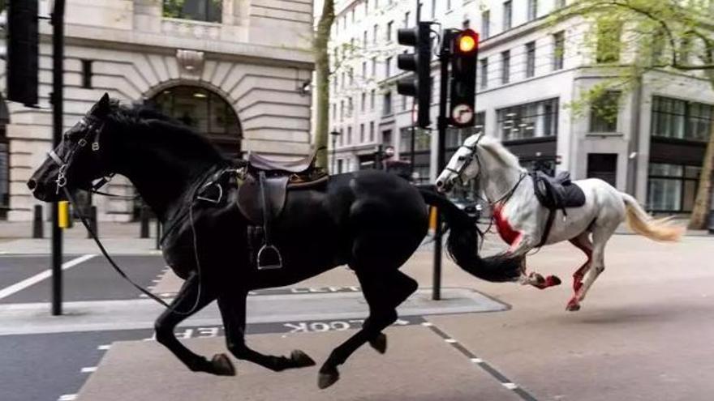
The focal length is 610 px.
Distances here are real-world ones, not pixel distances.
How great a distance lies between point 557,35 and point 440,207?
105 ft

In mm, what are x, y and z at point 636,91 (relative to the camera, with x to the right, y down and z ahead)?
(15550, -6094, 33750)

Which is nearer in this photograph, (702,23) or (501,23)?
(702,23)

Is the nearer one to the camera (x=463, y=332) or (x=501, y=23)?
(x=463, y=332)

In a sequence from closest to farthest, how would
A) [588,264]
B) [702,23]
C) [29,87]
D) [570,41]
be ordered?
[29,87]
[588,264]
[702,23]
[570,41]

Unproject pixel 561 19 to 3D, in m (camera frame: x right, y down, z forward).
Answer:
(7.06, -6.26, 21.00)

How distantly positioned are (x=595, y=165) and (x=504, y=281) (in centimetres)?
3284

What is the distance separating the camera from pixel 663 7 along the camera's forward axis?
19.5 m

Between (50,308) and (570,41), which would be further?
(570,41)

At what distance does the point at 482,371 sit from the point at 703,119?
40.6 m

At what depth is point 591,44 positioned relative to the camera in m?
21.8

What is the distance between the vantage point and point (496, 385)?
15.4 ft

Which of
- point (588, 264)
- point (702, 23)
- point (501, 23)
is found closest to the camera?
point (588, 264)

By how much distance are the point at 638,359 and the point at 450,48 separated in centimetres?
422

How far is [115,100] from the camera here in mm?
4160

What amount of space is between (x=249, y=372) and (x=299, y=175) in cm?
177

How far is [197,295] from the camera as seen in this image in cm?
402

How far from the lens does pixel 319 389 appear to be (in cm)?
451

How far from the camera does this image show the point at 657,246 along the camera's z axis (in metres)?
15.6

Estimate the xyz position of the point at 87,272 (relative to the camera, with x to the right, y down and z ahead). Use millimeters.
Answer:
(-4801, 1285, 10797)

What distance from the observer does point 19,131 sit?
21.5 meters

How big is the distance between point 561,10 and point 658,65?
4.23 m

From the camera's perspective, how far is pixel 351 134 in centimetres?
7050
